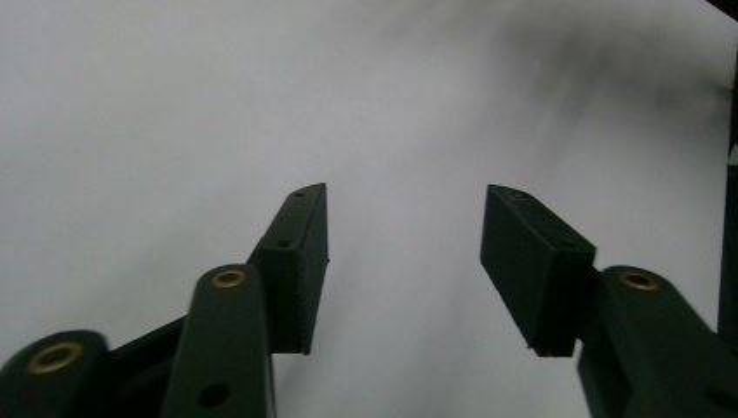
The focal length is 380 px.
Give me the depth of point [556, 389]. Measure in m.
0.152 m, roughly.
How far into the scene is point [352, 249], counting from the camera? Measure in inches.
It's 6.1 in away.
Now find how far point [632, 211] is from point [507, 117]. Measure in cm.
Around 8.7 cm.
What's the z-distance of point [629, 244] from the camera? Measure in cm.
19.7 cm.
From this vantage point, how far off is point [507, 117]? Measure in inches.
Estimated at 8.4 in.
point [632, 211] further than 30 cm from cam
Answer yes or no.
no
